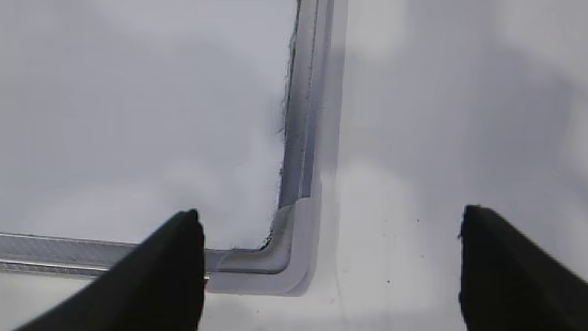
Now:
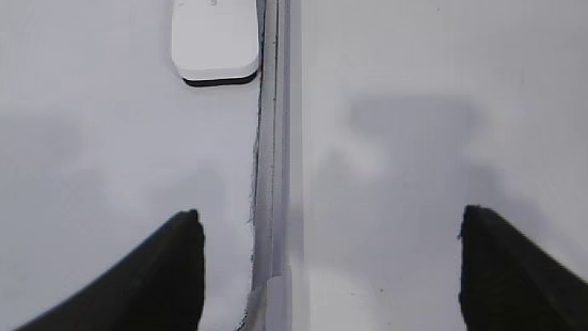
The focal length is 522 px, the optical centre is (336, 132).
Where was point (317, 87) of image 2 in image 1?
out of view
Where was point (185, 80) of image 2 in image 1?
out of view
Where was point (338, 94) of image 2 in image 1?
out of view
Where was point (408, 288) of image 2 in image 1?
[446, 222]
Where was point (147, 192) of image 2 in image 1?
[169, 83]
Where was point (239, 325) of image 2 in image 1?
[263, 243]
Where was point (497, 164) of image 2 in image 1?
[568, 90]
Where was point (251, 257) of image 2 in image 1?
[280, 171]
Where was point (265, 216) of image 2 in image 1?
[298, 125]
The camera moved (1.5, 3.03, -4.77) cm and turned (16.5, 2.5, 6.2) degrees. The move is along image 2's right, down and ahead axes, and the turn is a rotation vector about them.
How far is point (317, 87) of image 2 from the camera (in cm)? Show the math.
Same point in image 1: out of view, so can't triangulate
Depth by eye ~ 40.4 cm
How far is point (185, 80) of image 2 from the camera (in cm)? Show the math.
Same point in image 1: out of view, so can't triangulate
Depth by eye ~ 39.0 cm
